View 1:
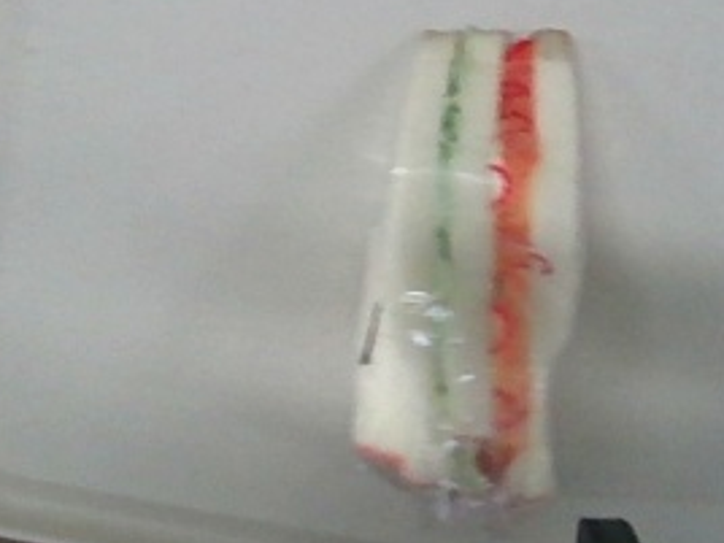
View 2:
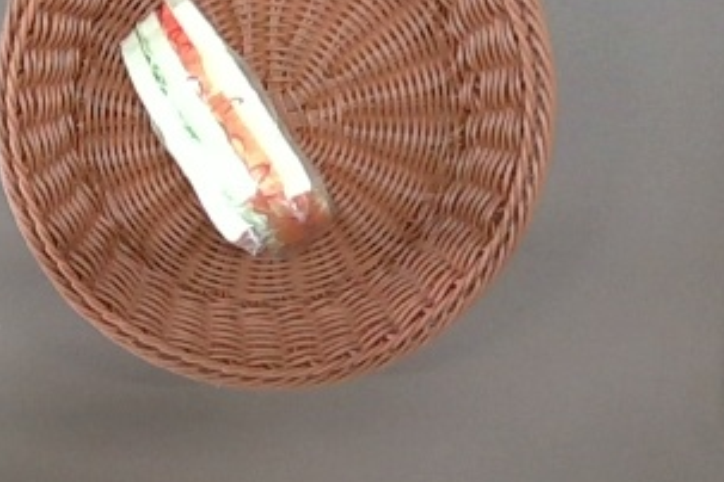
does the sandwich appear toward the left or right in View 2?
Left.
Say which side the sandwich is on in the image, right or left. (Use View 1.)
Right.
